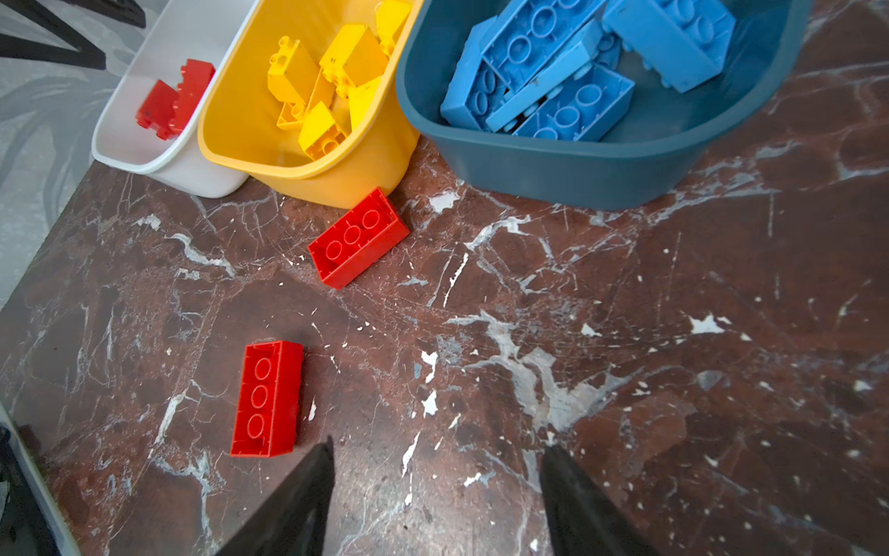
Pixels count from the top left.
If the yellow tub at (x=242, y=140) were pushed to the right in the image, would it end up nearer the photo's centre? yes
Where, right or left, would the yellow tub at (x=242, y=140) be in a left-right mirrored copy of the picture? right
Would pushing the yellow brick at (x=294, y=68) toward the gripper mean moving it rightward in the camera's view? yes
